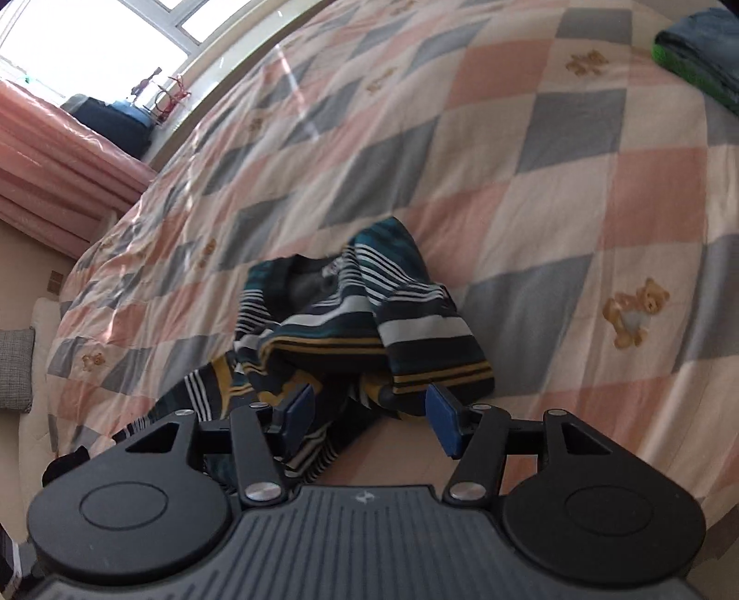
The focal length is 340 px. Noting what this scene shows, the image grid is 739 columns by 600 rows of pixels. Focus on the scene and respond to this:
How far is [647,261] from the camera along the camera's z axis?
238 mm

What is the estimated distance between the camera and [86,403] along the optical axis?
0.649 m

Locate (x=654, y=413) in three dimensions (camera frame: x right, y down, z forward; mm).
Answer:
(239, 82, 203)

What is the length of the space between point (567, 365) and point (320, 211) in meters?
0.385

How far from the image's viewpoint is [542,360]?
0.280m

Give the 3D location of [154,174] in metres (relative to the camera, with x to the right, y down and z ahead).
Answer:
(-1.104, -0.729, 1.440)

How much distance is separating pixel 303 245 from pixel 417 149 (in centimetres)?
20.8

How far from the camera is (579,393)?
25.0cm

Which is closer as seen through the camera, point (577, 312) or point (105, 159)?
point (577, 312)

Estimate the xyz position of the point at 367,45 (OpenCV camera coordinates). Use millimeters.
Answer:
(2, -607, 605)

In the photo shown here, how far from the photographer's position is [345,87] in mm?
584

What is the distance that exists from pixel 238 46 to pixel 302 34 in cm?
116.5

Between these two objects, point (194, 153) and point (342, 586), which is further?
point (194, 153)

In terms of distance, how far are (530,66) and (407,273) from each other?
35.9cm

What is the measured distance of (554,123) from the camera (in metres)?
0.324

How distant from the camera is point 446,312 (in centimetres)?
28.1

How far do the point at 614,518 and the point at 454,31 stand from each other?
0.653 m

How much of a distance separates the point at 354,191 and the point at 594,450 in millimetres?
446

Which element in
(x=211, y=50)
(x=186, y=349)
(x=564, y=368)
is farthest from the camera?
(x=211, y=50)

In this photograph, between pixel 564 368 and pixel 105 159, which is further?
pixel 105 159

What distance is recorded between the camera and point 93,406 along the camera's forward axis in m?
0.651

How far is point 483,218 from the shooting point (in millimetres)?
357

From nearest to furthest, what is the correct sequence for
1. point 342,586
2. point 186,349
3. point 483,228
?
point 342,586 → point 483,228 → point 186,349
